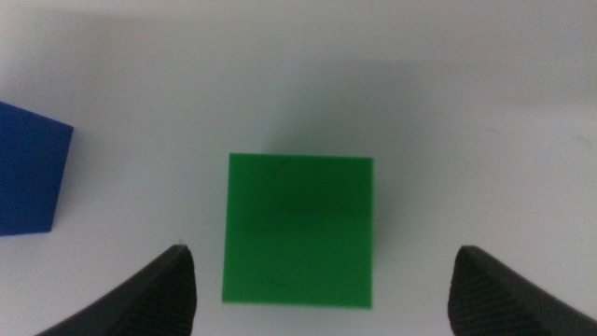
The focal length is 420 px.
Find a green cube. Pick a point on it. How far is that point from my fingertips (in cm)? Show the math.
Where the fingertips would meet: at (318, 283), depth ≈ 11.9 cm
Green cube: at (297, 256), depth ≈ 14.2 cm
Forward = object depth - fingertip depth = 14.2 - 11.9 = 2.3 cm
Right of the fingertips ≈ -0.6 cm
Down from the fingertips ≈ -0.3 cm
Distance = √(forward² + right² + down²) = √(2.3² + (-0.6)² + (-0.3)²) = 2.4 cm
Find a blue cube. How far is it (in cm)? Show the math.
Pixel: (34, 135)
Edge pixels: (36, 115), (36, 231)
Apparent size = 231 - 115 = 116 px
Real size ≈ 5.0 cm
Distance = focal length × real size / apparent size = 420 × 5.0 / 116 = 18.1 cm
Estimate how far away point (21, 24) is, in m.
0.201
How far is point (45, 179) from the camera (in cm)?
17.9
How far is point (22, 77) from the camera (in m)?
0.198
